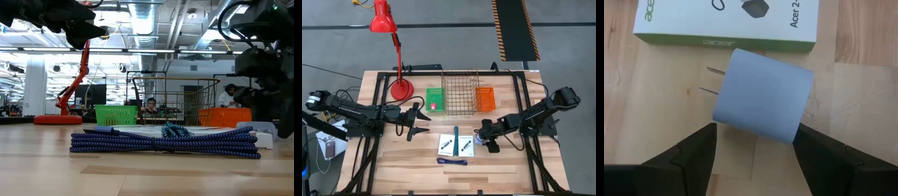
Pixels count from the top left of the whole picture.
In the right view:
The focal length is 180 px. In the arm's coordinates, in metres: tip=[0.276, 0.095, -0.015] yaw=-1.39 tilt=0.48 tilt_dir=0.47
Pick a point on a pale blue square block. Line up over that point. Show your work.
Pale blue square block: at (762, 103)
Where the gripper would land: (755, 128)
Error right in the image ≈ 0.004 m
Error up in the image ≈ 0.013 m
Image right, in the arm's axes = (cos(yaw), sin(yaw)) = (cos(-1.39), sin(-1.39)) = (0.180, -0.984)
Image up, in the arm's axes = (-sin(yaw), cos(yaw)) = (0.984, 0.180)
Move = error right × image right + error up × image up = 0.004 × (0.180, -0.984) + 0.013 × (0.984, 0.180) = (0.014, -0.002) m
Goal = tip + move = (0.276, 0.095) + (0.014, -0.002) = (0.290, 0.093) m
Distance to move = √(0.014² + (-0.002)²) = 0.014 m
Lined up before the move (within 0.02 m)? 0.014 < 0.02, so yes
